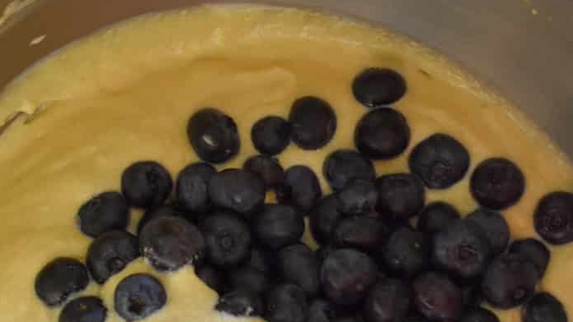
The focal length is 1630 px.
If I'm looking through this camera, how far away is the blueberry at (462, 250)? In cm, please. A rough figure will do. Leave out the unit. 40
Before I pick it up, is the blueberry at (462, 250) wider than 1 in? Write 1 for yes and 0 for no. 0
